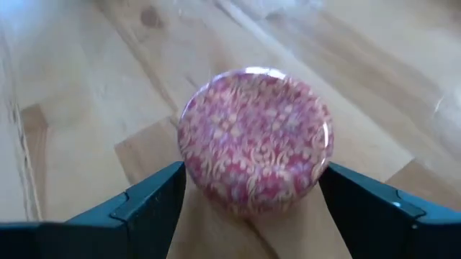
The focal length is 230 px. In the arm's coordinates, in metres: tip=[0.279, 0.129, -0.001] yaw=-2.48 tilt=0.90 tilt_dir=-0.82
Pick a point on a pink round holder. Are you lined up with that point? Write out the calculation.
Pink round holder: pixel (255, 130)
Spot straight below the gripper: (258, 169)
Gap right in the picture ≈ 0.000 m
Gap up in the picture ≈ 0.006 m
Picture right, in the arm's axes = (cos(yaw), sin(yaw)) = (cos(-2.48), sin(-2.48)) = (-0.789, -0.614)
Picture up, in the arm's axes = (-sin(yaw), cos(yaw)) = (0.614, -0.789)
Move = gap right × picture right + gap up × picture up = 0.000 × (-0.789, -0.614) + 0.006 × (0.614, -0.789) = (0.004, -0.005) m
Target = tip + move = (0.279, 0.129) + (0.004, -0.005) = (0.283, 0.124) m
Length of the move = √(0.004² + (-0.005)²) = 0.006 m
Lined up (within 0.02 m)? 0.006 < 0.02, so yes
